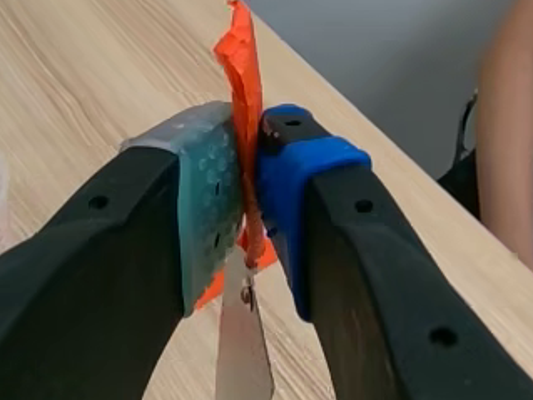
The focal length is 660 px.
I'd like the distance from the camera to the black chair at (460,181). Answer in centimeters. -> 94.2cm
